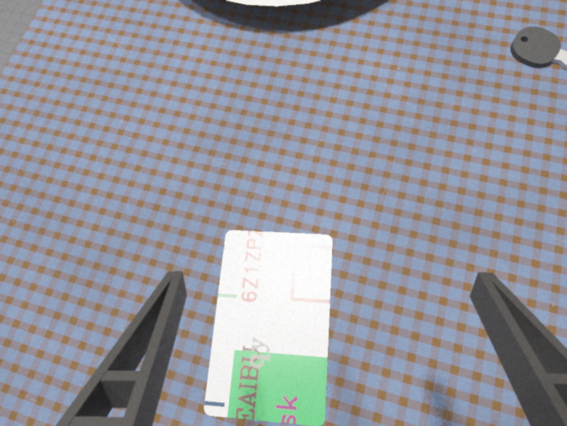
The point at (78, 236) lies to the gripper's left.
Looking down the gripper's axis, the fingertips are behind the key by 166 millimetres.
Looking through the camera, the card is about 195 millimetres away.
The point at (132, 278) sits 140 millimetres from the gripper's fingertips.
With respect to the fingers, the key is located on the right.
